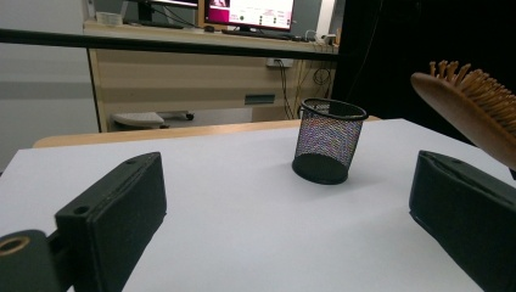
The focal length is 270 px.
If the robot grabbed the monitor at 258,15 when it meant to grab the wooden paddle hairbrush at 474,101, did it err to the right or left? Left.
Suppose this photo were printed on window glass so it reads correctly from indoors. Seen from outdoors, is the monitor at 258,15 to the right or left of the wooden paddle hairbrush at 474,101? Right.
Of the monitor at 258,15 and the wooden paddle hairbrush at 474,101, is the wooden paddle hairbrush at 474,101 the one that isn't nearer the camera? No.
